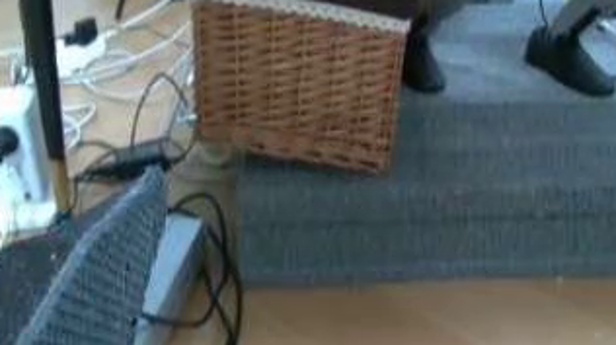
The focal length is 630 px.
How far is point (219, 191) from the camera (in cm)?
111.8
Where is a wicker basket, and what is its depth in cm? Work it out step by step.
Location: (295, 75)
Opposite edges: (196, 63), (396, 95)
Size in pixels = √((396 - 196)² + (95 - 63)²) = 203 px
Physical size ≈ 28.5 cm
Depth = focal length · physical size / size in pixels = 630 · 28.5 / 203 = 88.4 cm
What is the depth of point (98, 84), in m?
1.476
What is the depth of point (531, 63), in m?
1.286
